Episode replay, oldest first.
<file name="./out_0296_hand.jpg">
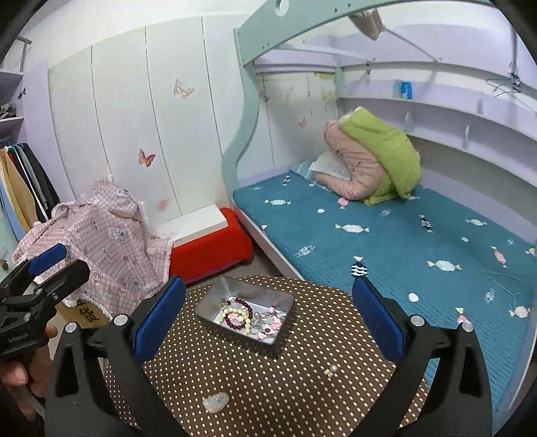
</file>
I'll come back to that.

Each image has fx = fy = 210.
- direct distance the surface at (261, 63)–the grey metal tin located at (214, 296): 148.8 cm
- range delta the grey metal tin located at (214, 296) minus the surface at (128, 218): -62.5 cm
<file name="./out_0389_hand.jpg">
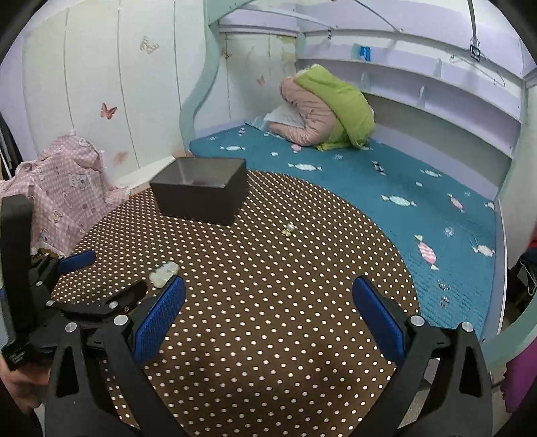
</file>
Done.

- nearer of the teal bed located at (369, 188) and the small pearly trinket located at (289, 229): the small pearly trinket
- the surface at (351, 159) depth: 112.0 cm
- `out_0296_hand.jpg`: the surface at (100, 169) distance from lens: 102.3 cm
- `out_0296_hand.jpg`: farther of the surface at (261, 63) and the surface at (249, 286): the surface at (261, 63)
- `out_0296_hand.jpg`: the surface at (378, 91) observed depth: 122.0 cm
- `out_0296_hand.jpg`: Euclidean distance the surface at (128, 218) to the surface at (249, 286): 99.2 cm
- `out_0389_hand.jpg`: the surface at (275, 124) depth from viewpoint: 136.7 cm
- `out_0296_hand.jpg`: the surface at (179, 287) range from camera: 10.3 cm
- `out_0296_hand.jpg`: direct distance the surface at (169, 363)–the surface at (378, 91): 187.8 cm
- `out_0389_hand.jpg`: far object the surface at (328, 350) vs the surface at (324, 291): the surface at (324, 291)
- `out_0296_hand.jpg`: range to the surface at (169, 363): 27.2 cm
